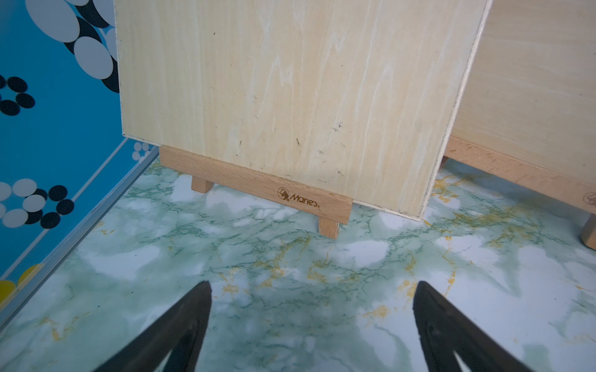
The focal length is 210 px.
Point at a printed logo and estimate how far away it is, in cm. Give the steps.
Location: (282, 192)
Edges: (277, 191), (310, 205)
Size in pixels = √((310 − 277)² + (205 − 191)²) = 36 px
True size ≈ 3.1 cm
Distance from the camera = focal length × true size ÷ size in pixels = 210 × 3.1 ÷ 36 = 18.1 cm
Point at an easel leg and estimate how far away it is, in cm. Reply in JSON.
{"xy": [332, 233], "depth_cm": 20.1}
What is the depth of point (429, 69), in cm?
13.9
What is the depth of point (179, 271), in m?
0.181
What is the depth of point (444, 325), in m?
0.074
